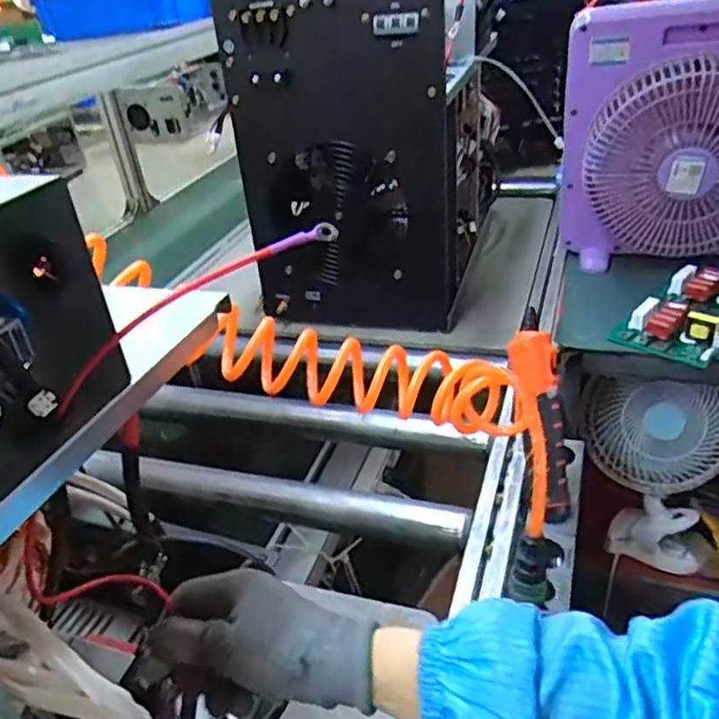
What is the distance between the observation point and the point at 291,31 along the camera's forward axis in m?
0.783

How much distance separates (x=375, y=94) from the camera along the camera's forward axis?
2.669ft

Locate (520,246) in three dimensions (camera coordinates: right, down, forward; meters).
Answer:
(0.297, -0.210, 1.254)

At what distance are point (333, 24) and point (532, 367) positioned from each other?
44.8 cm

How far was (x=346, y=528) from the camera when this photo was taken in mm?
726

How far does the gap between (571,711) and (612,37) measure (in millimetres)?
783

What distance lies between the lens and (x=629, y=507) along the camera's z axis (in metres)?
1.071

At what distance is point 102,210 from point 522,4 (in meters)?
1.301

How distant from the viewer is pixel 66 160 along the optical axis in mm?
1858

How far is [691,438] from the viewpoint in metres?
0.955

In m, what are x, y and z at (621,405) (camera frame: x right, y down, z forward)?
(0.372, 0.065, 0.968)

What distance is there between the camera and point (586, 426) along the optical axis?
0.989 metres

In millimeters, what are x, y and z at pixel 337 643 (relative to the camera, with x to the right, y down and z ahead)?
(-13, 164, 385)

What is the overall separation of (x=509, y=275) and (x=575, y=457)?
0.431 m

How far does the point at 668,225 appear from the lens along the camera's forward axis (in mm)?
924

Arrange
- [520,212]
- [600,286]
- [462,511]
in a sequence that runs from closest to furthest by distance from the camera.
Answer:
[462,511]
[600,286]
[520,212]

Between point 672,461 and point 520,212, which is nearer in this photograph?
point 672,461

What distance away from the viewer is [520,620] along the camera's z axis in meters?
0.369

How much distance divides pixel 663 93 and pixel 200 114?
1.693 meters

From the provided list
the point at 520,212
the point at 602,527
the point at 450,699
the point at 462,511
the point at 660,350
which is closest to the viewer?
the point at 450,699

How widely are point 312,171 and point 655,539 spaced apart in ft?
2.464

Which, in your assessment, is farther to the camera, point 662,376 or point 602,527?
point 602,527

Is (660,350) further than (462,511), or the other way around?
(660,350)
